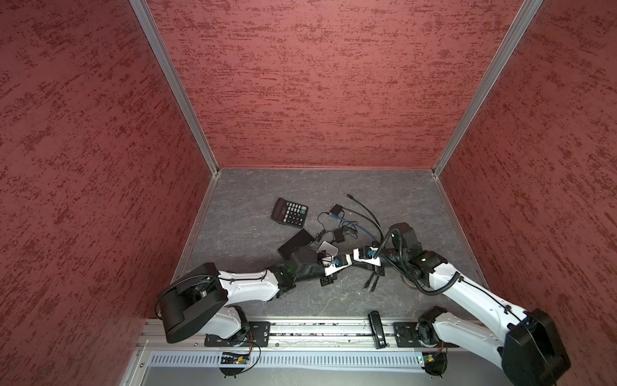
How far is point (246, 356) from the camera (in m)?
0.727
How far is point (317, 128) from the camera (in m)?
1.071
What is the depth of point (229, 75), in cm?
89.1
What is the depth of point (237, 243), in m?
0.962
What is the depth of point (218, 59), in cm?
85.1
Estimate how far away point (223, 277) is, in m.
0.485
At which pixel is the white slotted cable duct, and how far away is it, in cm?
(174, 360), 71.2 cm
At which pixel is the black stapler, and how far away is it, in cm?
(375, 323), 74.5 cm
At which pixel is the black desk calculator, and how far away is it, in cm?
(285, 212), 103.6 cm
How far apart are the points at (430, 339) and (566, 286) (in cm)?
38.8
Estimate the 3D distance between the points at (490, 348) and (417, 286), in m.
0.174
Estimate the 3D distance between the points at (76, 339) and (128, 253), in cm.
21.9
